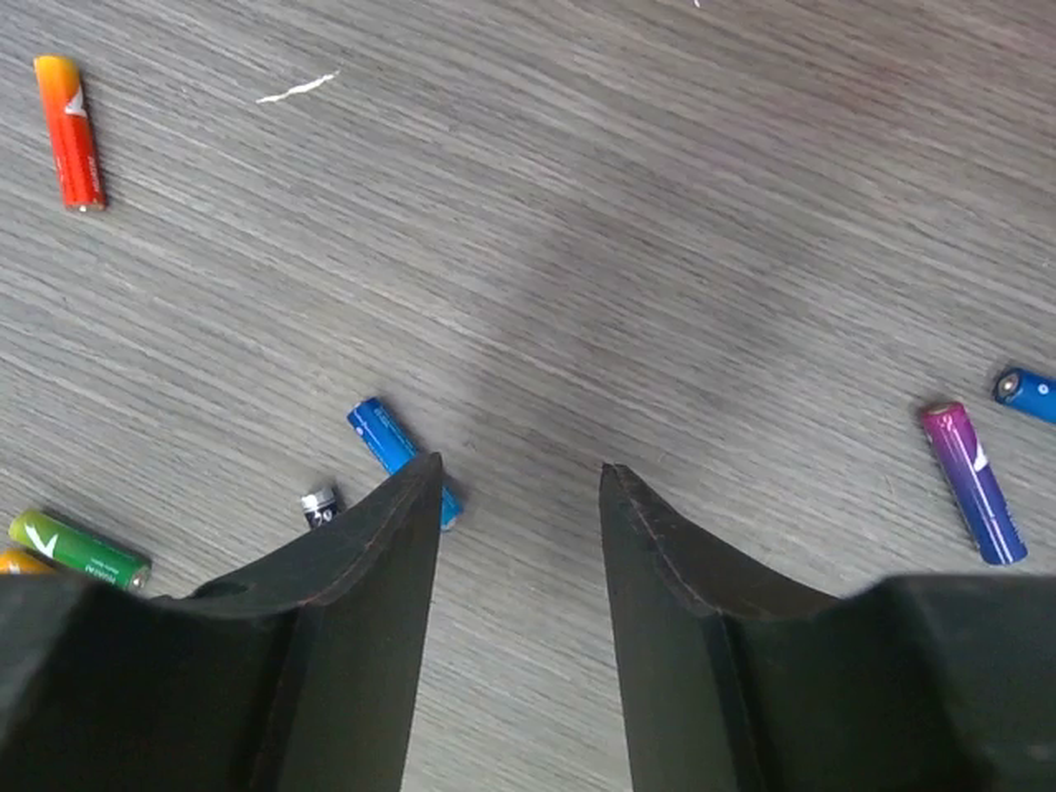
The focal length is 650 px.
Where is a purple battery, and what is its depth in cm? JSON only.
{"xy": [951, 433], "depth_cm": 16.0}
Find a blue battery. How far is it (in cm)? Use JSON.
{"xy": [372, 421], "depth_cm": 18.0}
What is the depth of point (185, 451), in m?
0.197
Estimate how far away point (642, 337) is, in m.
0.177
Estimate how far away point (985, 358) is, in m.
0.166
